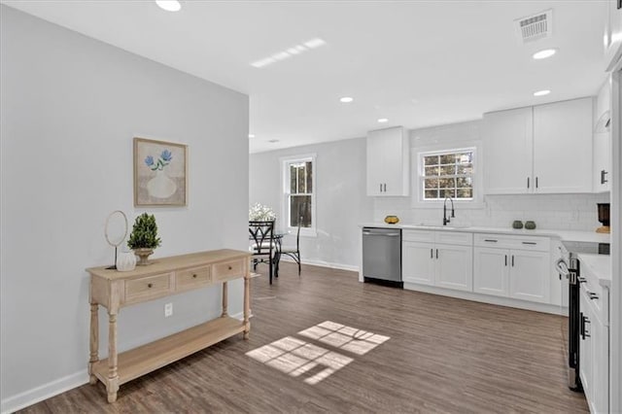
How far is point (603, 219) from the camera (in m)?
3.871
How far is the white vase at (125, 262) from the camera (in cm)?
242.4
